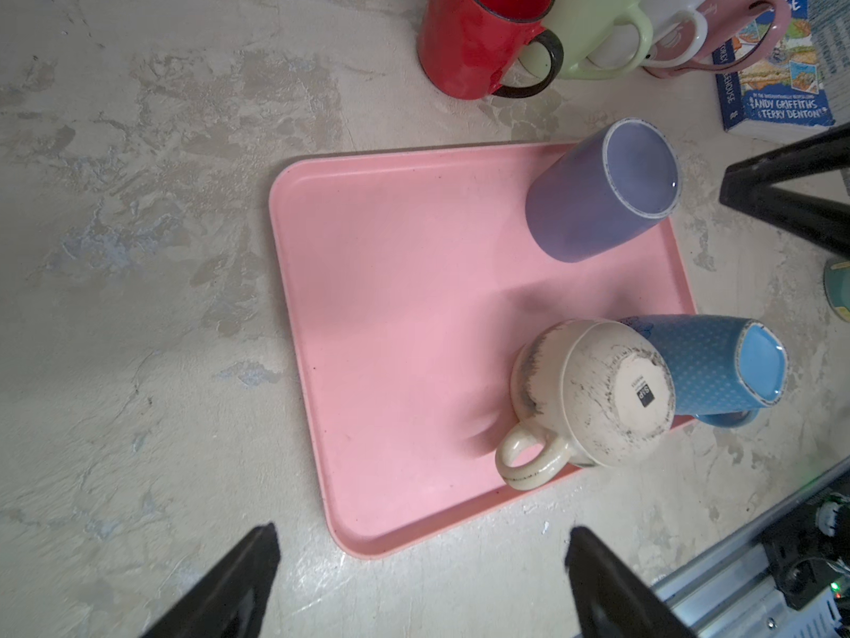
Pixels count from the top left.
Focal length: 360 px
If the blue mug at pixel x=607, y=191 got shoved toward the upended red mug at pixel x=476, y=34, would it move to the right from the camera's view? no
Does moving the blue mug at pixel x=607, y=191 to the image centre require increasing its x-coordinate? no
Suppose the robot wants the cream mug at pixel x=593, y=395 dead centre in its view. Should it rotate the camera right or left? right
